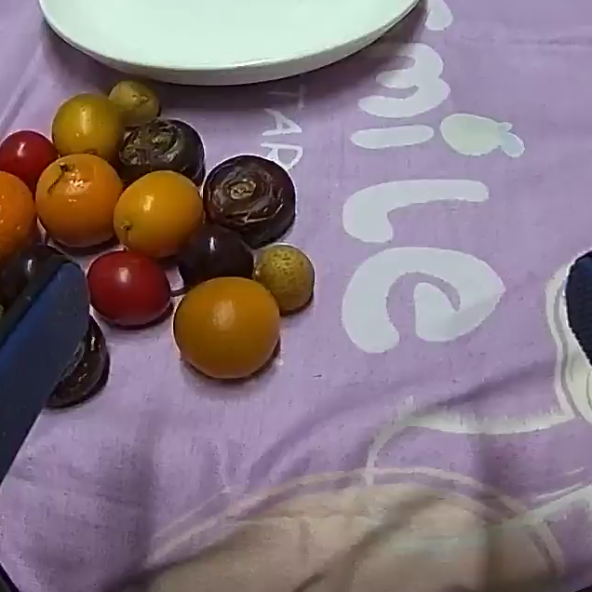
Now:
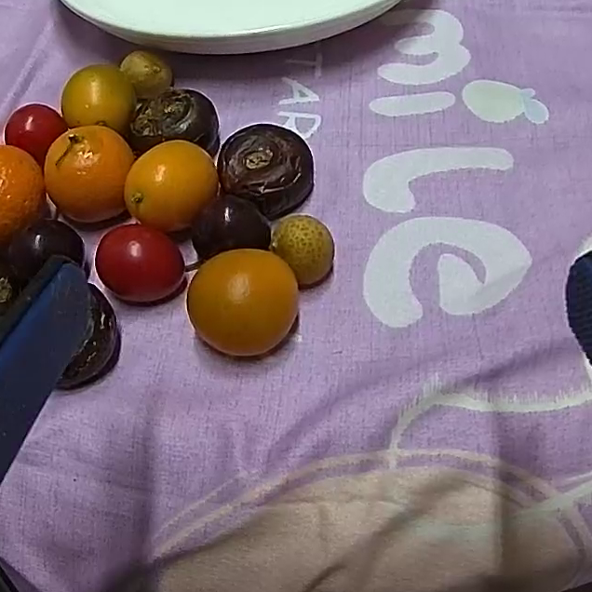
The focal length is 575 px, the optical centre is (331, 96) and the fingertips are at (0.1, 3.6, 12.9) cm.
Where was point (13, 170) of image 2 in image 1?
[6, 196]
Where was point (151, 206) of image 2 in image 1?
[139, 233]
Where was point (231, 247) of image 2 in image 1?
[216, 274]
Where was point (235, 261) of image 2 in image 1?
[220, 288]
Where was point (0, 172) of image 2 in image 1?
out of view
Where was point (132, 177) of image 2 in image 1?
[121, 205]
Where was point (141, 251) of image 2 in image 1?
[130, 277]
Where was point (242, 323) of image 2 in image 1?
[227, 347]
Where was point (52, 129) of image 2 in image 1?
[43, 157]
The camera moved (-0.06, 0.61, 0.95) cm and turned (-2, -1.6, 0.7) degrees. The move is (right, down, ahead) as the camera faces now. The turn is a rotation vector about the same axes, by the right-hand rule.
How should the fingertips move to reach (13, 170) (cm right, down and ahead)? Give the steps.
Match in image 1: (6, 196)
Lens distortion: too large to triangulate
Estimated depth ~ 20.4 cm
Right of the camera ~ -12.8 cm
Down from the camera ~ 3.0 cm
Offset = (right, down, depth) - fingertips = (-12.8, 3.0, 20.4) - (0.1, 3.6, 12.9) = (-12.9, -0.6, 7.5) cm
Between the fingers? no
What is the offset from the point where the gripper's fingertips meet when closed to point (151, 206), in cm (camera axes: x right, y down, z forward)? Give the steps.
Match in image 1: (139, 233)
Lens distortion: too large to triangulate
Estimated depth ~ 20.2 cm
Right of the camera ~ -6.7 cm
Down from the camera ~ 4.0 cm
Offset = (right, down, depth) - fingertips = (-6.7, 4.0, 20.2) - (0.1, 3.6, 12.9) = (-6.8, 0.4, 7.3) cm
Between the fingers? no
